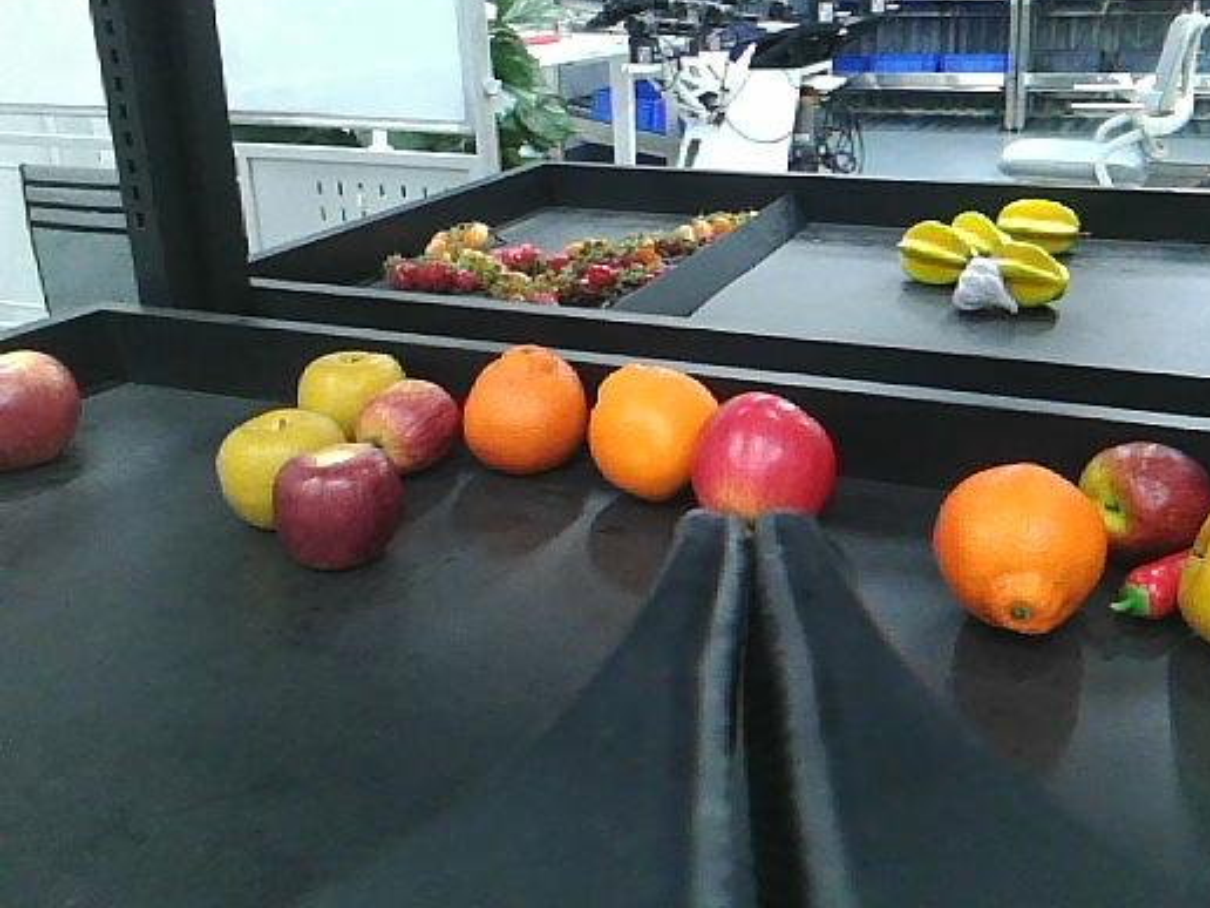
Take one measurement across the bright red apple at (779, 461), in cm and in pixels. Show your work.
Actual size ≈ 9.4 cm
Edge pixels: (699, 439), (836, 478)
Size in the image = sqrt((836 - 699)^2 + (478 - 439)^2) = 142 px
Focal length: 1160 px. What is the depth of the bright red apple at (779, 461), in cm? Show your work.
Distance = focal length * actual size / size in the image = 1160 * 9.4 / 142 = 76.8 cm
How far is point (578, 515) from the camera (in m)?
0.814
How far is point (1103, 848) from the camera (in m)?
0.065
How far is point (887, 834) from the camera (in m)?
0.065
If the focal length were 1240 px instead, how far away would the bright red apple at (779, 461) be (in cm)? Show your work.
Distance = focal length * actual size / size in the image = 1240 * 9.4 / 142 = 82.1 cm
